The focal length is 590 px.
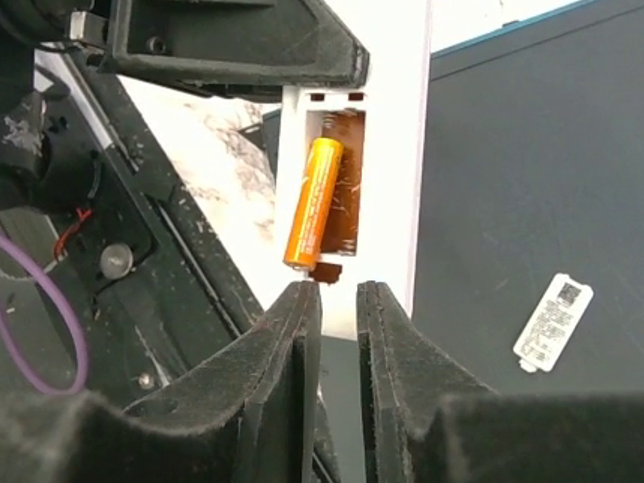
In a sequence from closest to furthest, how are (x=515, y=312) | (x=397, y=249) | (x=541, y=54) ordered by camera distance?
(x=397, y=249) → (x=515, y=312) → (x=541, y=54)

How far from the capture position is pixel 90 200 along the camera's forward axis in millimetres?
512

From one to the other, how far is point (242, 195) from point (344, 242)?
29.8 cm

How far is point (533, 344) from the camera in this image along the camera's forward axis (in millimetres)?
342

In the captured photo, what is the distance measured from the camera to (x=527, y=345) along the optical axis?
34.2 centimetres

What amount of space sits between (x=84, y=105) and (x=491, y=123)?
14.65 inches

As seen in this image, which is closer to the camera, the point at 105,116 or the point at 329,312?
the point at 329,312

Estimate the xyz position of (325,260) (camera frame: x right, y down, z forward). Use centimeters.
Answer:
(0.1, 0.6, 18.6)

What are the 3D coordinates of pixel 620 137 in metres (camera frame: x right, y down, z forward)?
(0.186, -0.065, 0.351)

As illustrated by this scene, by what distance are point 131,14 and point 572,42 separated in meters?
0.294

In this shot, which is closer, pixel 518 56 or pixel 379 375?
pixel 379 375

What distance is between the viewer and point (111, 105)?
21.45 inches

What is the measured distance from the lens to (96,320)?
0.496m

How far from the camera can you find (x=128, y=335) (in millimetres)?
484

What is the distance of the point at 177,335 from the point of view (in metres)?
0.472

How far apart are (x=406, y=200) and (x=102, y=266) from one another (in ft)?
1.246

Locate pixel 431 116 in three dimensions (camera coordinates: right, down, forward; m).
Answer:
(0.075, -0.085, 0.393)

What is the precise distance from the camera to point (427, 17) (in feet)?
0.578

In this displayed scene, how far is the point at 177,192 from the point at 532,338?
12.16 inches

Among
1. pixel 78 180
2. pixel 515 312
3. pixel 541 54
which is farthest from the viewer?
pixel 78 180

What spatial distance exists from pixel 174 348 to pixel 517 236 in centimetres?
27.4

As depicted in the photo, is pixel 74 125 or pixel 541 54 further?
pixel 74 125

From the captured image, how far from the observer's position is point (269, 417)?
0.251 ft
